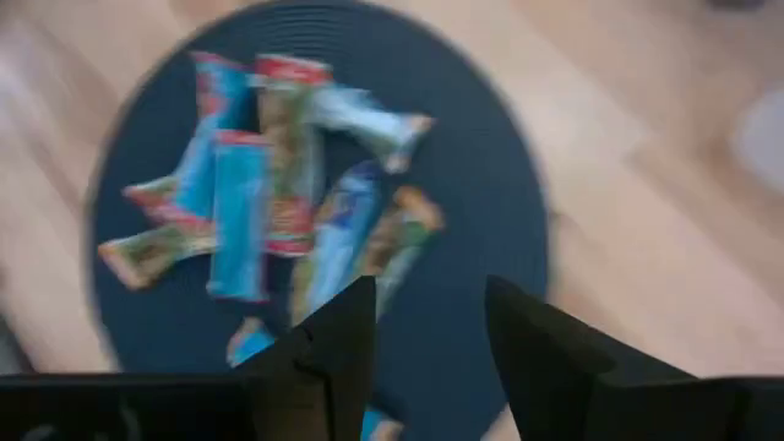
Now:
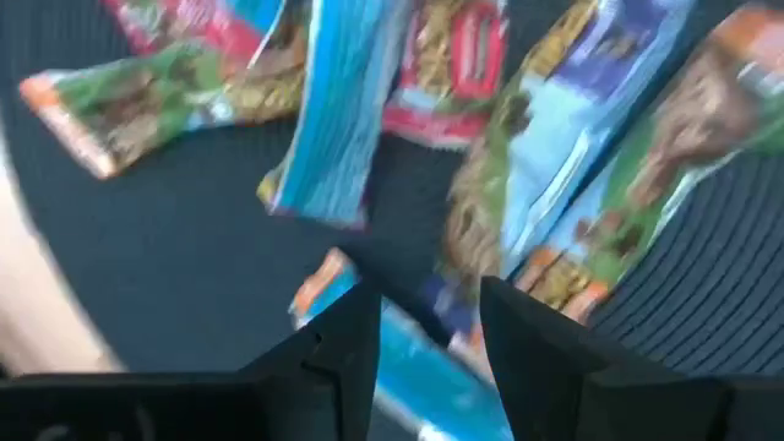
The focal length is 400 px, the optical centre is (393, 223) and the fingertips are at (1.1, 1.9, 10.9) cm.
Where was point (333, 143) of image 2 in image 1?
[236, 259]
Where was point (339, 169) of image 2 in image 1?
[244, 270]
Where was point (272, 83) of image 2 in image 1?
[214, 235]
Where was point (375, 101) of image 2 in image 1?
[255, 238]
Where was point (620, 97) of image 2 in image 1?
[353, 229]
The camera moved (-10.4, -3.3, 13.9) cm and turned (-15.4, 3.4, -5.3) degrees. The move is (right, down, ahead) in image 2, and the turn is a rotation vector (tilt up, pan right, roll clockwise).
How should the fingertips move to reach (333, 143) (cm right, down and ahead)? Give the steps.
Same point in image 1: (236, 259)
Lens distortion: small
With the camera's turn undone = (236, 259) rotated by (15.4, -3.4, 5.3) degrees = (207, 134)
Parallax in x = 207 − 333 = -126 px
Pixels from centre = 207 − 393 = -186 px
Depth = (focal length × move right − pixels from centre × move ahead) / parallax = (400 × (-10.4) − (-186) × 13.9) / (-126) = (-4160 − (-2585.4)) / (-126) = -1574.6 / (-126) = 12.5 cm
Right of the camera = (x − centre x) × depth / focal length = (333 − 393) × 12.5 / 400 = -1.9 cm
Down from the camera = (y − centre y) × depth / focal length = (143 − 223) × 12.5 / 400 = -2.5 cm
From the fingertips = (right, down, depth) − fingertips = (-1.9, -2.5, 12.5) − (1.1, 1.9, 10.9) = (-3.0, -4.4, 1.6) cm
Would the fingertips close on that exact spot? no
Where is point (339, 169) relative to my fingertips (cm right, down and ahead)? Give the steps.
Same point in image 1: (244, 270)
Lens distortion: small
With the camera's turn undone = (244, 270) rotated by (15.4, -3.4, 5.3) degrees = (216, 146)
Parallax in x = 216 − 339 = -123 px
Pixels from centre = 216 − 393 = -177 px
Depth = (focal length × move right − pixels from centre × move ahead) / parallax = (400 × (-10.4) − (-177) × 13.9) / (-123) = (-4160 − (-2460.3)) / (-123) = -1699.7 / (-123) = 13.8 cm
Right of the camera = (x − centre x) × depth / focal length = (339 − 393) × 13.8 / 400 = -1.9 cm
Down from the camera = (y − centre y) × depth / focal length = (169 − 223) × 13.8 / 400 = -1.9 cm
From the fingertips = (right, down, depth) − fingertips = (-1.9, -1.9, 13.8) − (1.1, 1.9, 10.9) = (-3.0, -3.8, 2.9) cm
Would the fingertips close on that exact spot? no
